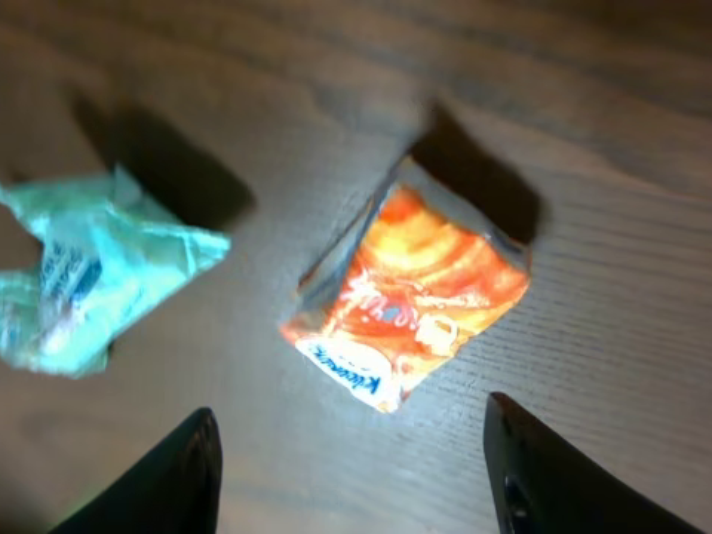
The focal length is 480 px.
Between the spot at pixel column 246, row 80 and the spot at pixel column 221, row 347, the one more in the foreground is the spot at pixel column 246, row 80.
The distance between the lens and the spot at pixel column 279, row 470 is 0.243 meters.
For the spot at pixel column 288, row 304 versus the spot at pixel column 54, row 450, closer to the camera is the spot at pixel column 288, row 304.
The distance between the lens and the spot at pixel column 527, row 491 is 0.075 meters.
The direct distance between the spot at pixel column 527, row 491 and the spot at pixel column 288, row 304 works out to 0.135 meters.
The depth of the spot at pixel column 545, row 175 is 0.151 meters.
